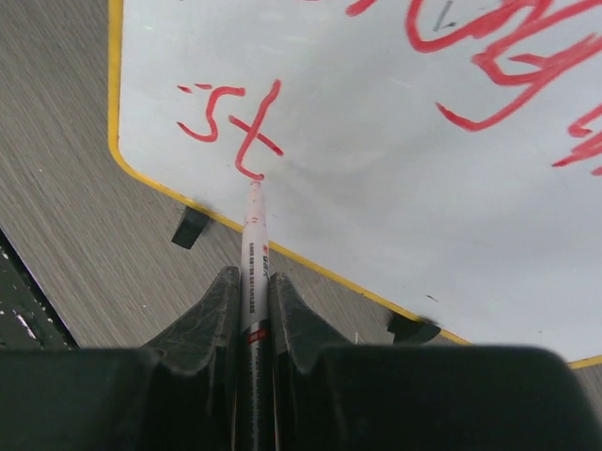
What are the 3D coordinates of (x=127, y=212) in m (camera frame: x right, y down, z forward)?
(-0.118, -0.009, 0.266)

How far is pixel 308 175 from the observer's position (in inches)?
7.67

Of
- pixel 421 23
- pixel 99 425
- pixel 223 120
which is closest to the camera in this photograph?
pixel 99 425

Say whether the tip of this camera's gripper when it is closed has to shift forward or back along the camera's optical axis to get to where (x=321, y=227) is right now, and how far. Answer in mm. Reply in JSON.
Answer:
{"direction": "forward", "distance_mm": 73}

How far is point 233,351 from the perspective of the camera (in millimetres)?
106

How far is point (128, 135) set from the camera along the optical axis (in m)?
0.21

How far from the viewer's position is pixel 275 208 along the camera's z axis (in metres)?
0.22

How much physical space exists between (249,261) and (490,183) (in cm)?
10.2

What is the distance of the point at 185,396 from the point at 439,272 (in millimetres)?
194

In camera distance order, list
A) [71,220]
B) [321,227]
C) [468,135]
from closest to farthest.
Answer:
[468,135]
[321,227]
[71,220]

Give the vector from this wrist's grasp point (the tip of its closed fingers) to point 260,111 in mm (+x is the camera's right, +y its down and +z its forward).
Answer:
(-1, -69, 26)

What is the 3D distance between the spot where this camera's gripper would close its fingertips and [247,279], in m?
0.01

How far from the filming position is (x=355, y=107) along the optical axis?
6.30 inches

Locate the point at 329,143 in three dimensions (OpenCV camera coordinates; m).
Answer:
(0.012, -0.035, 0.177)

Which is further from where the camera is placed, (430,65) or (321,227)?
(321,227)

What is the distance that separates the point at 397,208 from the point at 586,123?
0.08 m

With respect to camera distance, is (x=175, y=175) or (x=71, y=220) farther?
(x=71, y=220)

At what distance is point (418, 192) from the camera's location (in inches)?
7.21

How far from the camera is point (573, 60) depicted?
0.13 m

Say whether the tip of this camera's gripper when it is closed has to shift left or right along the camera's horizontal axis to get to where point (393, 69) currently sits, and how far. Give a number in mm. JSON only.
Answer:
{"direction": "right", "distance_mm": 48}

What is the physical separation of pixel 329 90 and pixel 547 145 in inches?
3.12

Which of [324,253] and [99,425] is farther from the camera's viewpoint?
[324,253]

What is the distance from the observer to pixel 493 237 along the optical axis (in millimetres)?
190

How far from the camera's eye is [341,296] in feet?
0.94

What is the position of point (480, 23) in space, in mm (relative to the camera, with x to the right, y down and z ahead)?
(53, -61, 127)

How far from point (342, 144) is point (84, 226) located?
192 millimetres

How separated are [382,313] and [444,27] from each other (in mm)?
200
